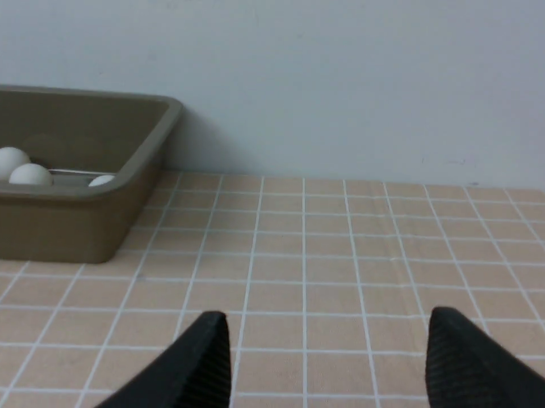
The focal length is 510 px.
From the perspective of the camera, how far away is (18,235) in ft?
1.45

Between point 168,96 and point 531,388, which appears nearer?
point 531,388

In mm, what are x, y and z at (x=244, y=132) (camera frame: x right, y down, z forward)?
(-32, -83, 602)

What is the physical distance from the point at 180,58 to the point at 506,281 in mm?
398

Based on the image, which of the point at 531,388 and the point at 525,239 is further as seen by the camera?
the point at 525,239

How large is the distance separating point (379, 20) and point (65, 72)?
0.34 metres

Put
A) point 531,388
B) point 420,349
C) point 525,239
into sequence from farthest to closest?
point 525,239, point 420,349, point 531,388

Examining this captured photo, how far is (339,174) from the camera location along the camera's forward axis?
62.0 cm

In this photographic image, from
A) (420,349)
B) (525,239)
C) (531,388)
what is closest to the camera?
(531,388)

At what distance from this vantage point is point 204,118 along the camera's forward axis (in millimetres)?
597

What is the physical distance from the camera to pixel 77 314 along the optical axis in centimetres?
41.1

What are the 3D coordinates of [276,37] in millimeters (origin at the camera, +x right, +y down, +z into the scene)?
(5, -174, 542)

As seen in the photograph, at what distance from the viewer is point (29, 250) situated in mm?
454

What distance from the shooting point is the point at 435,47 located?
1.745ft

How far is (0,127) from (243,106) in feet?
0.87

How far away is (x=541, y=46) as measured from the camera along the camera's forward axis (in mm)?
520

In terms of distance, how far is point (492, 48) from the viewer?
0.53 m

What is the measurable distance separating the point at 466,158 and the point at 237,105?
27.4cm

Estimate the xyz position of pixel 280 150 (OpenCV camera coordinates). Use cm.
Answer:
(0.9, -6.3, 60.9)

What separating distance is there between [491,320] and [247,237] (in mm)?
234

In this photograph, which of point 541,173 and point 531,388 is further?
point 541,173

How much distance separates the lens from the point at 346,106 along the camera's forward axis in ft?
1.89

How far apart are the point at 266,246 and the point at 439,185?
0.25 metres
